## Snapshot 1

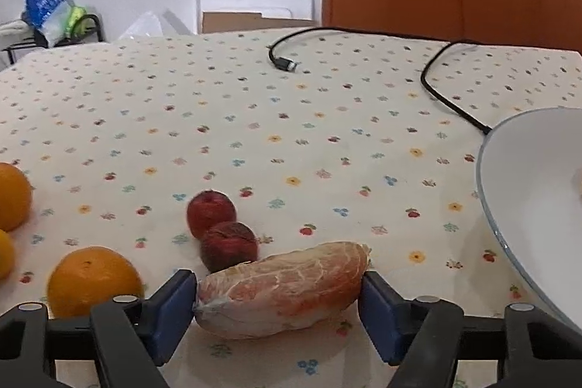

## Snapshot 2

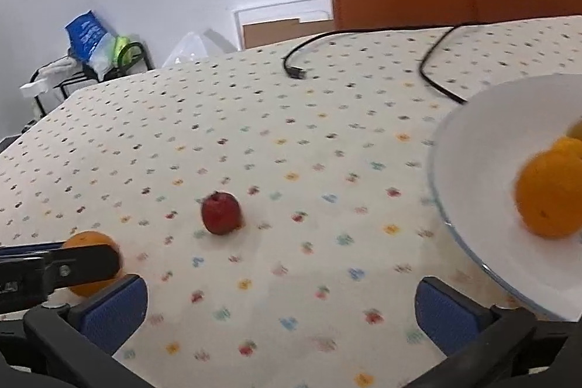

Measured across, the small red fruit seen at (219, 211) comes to 24 millimetres.
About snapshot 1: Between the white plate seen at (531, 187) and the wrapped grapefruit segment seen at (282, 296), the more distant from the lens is the white plate.
